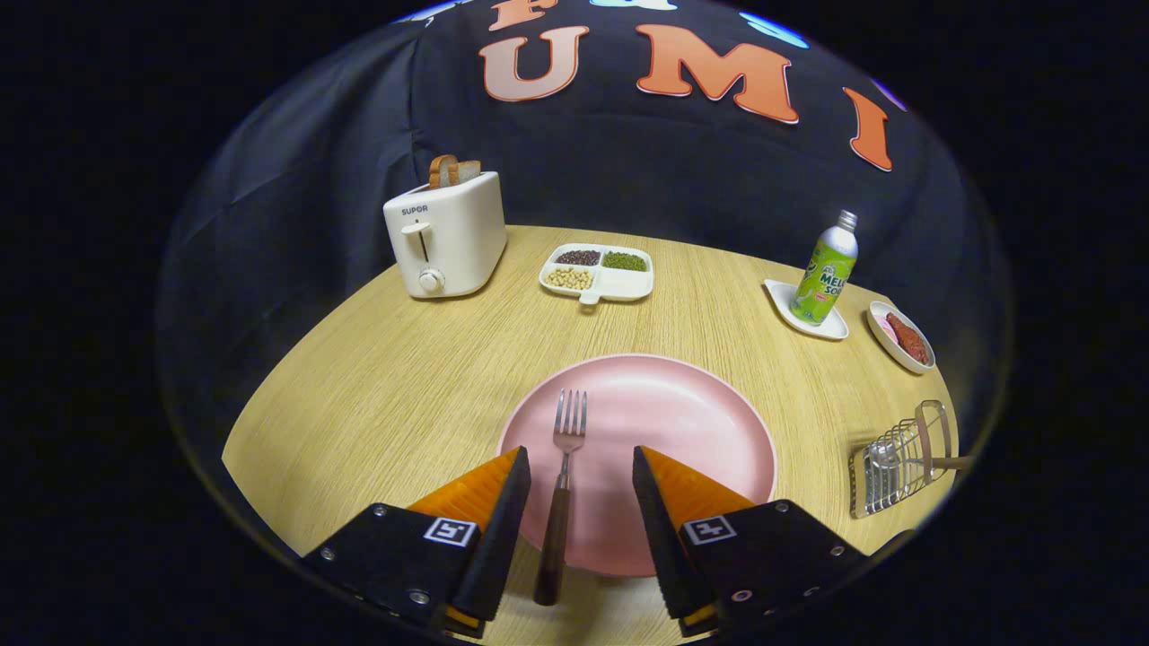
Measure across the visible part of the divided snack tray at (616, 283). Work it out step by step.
Actual span ≈ 16.2 cm
Opposite edges: (539, 274), (653, 274)
Span in the image = 653 - 539 = 114 px
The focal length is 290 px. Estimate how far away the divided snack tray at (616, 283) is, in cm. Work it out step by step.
Distance from the camera = focal length * actual span / span in the image = 290 * 16.2 / 114 = 41.2 cm
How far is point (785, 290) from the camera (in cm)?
41.3
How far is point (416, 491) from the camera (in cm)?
17.0
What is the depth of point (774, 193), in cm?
45.1
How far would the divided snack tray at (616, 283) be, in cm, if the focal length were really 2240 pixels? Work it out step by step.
Distance from the camera = focal length * actual span / span in the image = 2240 * 16.2 / 114 = 318.3 cm
